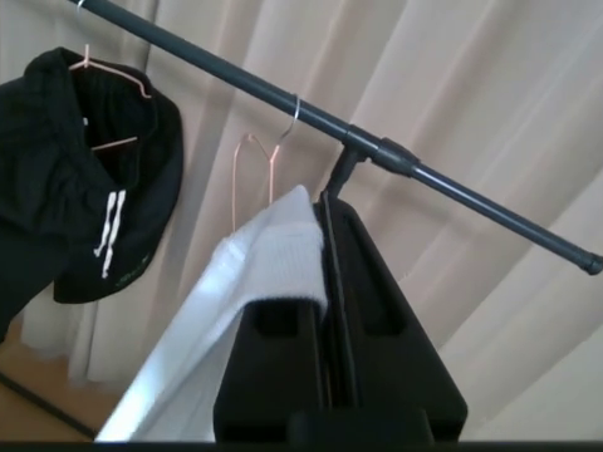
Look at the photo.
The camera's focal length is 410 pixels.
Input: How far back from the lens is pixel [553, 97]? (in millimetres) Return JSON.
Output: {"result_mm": 630}
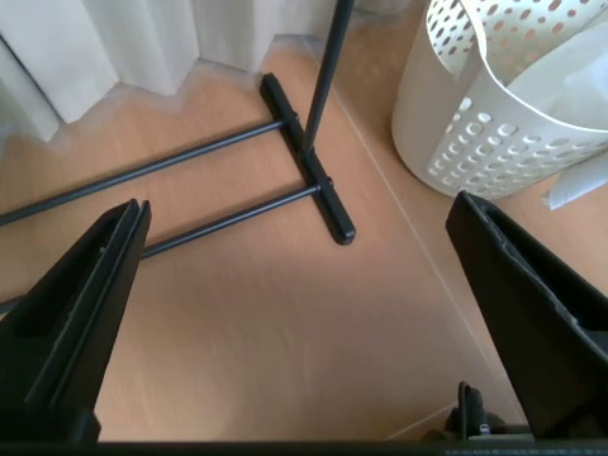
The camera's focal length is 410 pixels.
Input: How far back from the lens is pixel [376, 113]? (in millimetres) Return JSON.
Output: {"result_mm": 946}
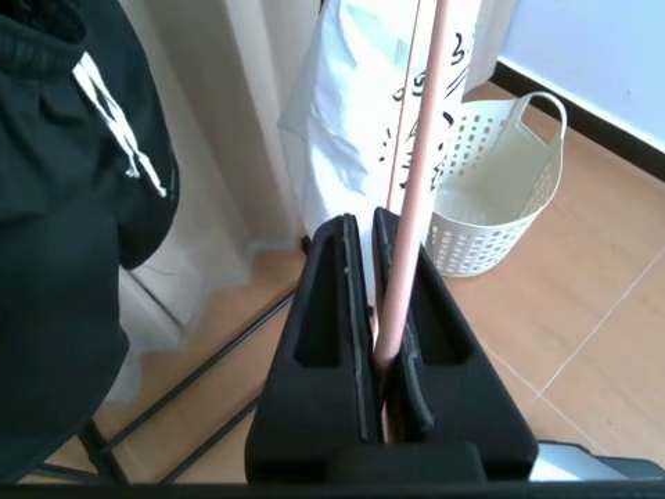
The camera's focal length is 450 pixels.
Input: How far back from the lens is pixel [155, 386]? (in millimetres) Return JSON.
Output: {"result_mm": 1203}
